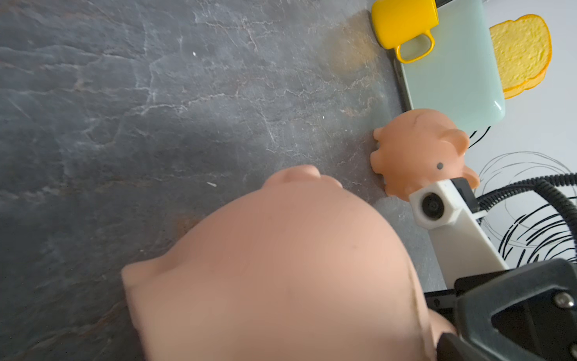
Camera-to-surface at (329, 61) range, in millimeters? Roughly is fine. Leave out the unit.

302

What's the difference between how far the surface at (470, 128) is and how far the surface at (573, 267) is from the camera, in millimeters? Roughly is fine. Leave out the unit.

359

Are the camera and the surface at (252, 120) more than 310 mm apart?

no

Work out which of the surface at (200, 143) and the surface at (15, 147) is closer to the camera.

surface at (15, 147)

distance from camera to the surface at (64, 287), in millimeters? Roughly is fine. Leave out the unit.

98

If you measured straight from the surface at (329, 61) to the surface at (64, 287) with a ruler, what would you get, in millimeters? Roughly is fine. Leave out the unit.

289

